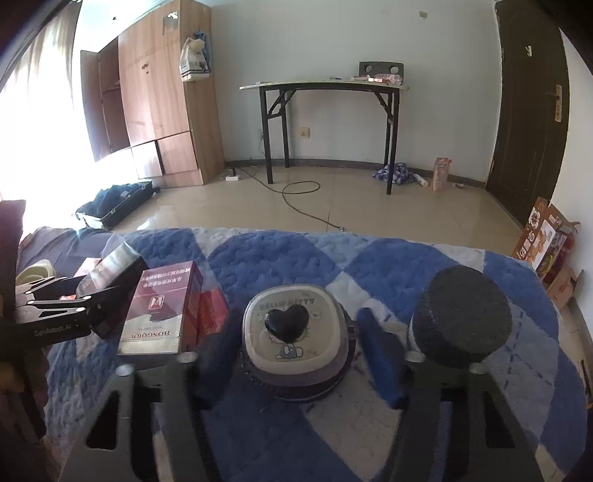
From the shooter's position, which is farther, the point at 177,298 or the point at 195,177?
the point at 195,177

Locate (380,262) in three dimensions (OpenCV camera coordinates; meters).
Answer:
(0.074, 0.018, 0.197)

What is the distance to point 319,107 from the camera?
5.141ft

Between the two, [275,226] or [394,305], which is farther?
[275,226]

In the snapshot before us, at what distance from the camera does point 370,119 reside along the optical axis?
5.052ft

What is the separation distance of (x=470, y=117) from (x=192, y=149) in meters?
2.139

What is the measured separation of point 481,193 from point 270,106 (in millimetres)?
1865

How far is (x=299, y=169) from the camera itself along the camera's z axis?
1786mm

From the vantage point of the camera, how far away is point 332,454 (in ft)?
0.287

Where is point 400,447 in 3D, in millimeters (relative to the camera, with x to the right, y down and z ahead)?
(26, 51, 36)

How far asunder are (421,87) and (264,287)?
187.0 cm

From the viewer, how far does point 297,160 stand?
1.843m

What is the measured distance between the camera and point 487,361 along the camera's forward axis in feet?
0.345

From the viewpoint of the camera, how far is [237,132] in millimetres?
1766

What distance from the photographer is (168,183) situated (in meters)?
1.678

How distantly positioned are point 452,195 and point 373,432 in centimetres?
185.3

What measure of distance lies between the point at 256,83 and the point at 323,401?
177.1cm

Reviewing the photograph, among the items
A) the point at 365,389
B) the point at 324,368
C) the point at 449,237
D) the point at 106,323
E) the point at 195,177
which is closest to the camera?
the point at 324,368

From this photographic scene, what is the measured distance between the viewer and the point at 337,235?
0.231m

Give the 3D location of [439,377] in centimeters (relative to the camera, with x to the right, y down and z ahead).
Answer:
(5.0, 4.5, 5.9)

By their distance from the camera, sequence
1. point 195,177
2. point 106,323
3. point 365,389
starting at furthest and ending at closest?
point 195,177 > point 106,323 > point 365,389

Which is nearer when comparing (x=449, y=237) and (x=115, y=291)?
(x=115, y=291)

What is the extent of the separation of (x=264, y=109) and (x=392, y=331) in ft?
4.926
